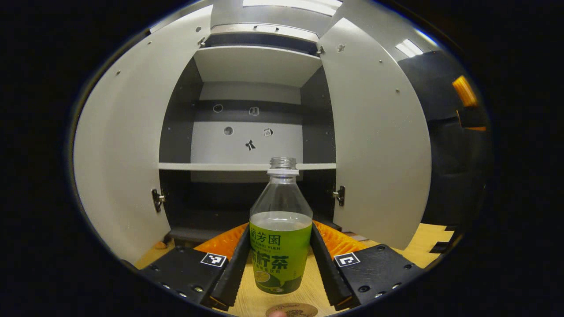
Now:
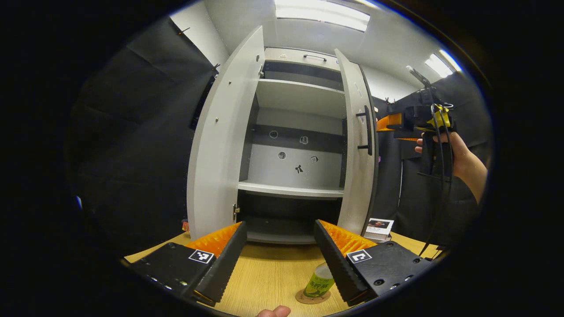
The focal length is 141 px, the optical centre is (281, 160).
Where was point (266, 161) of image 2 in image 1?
[210, 139]
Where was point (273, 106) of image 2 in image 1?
[219, 79]
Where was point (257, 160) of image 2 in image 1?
[200, 138]
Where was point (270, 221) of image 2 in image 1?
[223, 213]
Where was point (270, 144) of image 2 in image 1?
[215, 120]
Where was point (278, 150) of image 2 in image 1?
[223, 126]
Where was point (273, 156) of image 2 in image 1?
[218, 132]
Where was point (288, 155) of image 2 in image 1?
[236, 129]
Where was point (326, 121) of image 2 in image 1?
[281, 90]
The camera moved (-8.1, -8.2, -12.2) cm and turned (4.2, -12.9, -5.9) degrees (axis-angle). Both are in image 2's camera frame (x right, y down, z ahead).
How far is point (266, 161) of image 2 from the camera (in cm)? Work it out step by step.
Match in image 1: (210, 139)
Lens distortion: too large to triangulate
Estimated depth ≈ 70.4 cm
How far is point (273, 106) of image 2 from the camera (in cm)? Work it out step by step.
Match in image 1: (219, 79)
Lens distortion: too large to triangulate
Estimated depth ≈ 69.4 cm
